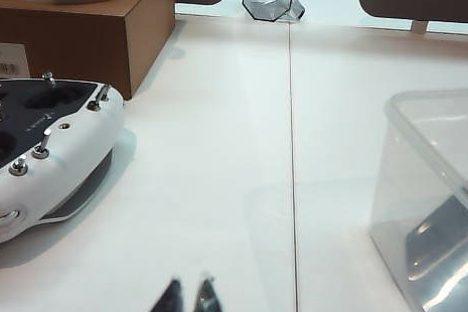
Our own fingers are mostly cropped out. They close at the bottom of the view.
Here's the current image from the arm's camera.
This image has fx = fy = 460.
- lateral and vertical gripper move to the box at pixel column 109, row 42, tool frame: Left: 5 inches and down: 3 inches.
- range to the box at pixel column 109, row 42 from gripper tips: 16 inches.
